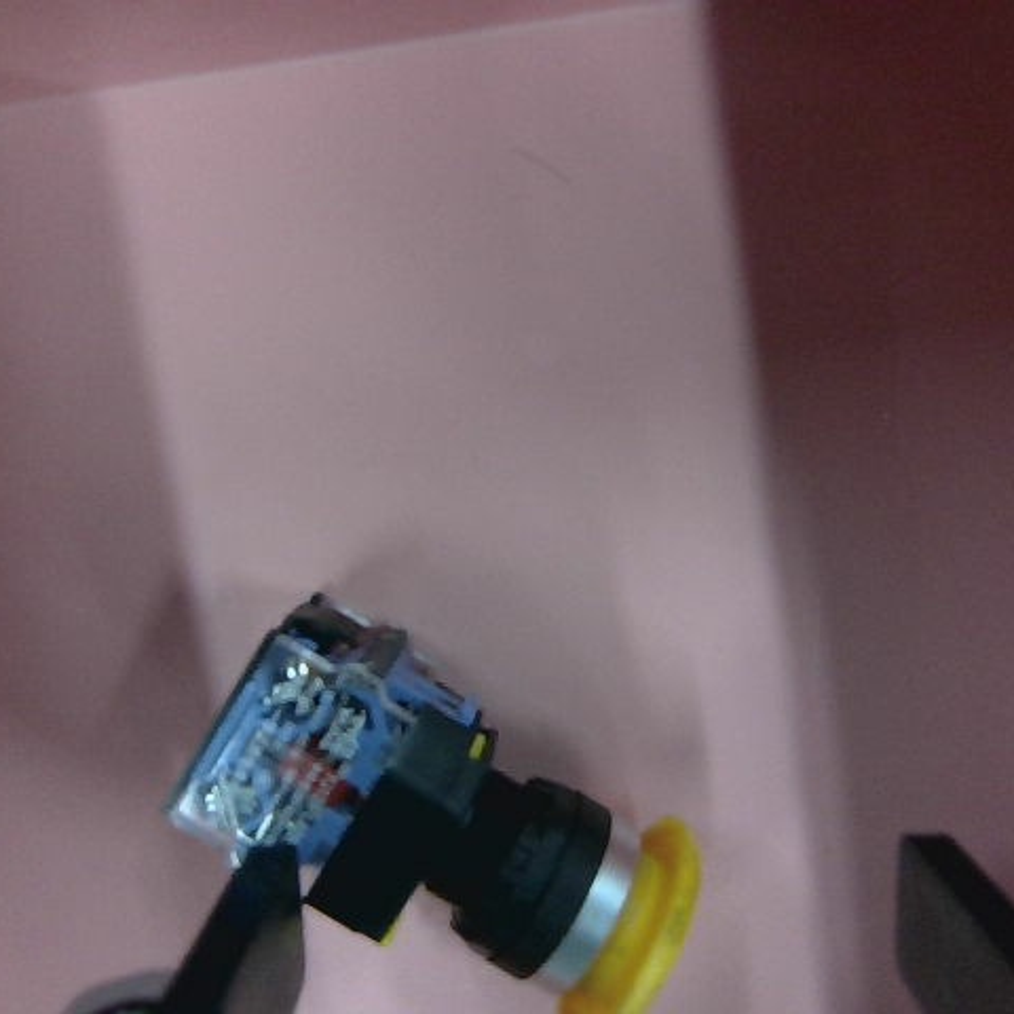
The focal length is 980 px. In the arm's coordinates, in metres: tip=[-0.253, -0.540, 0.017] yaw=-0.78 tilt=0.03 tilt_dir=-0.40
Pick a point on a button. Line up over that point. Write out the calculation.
Button: pixel (440, 814)
Going straight down, the gripper lands at: (592, 863)
Offset right in the image: about -0.023 m
Offset up in the image: about 0.015 m
Image right, in the arm's axes = (cos(yaw), sin(yaw)) = (cos(-0.78), sin(-0.78)) = (0.711, -0.703)
Image up, in the arm's axes = (-sin(yaw), cos(yaw)) = (0.703, 0.711)
Move = offset right * image right + offset up * image up = -0.023 * (0.711, -0.703) + 0.015 * (0.703, 0.711) = (-0.006, 0.027) m
Target = tip + move = (-0.253, -0.540) + (-0.006, 0.027) = (-0.259, -0.513) m
Distance to move = sqrt((-0.006)^2 + 0.027^2) = 0.028 m
Lined up before the move (within 0.02 m)? 0.028 >= 0.02, so no
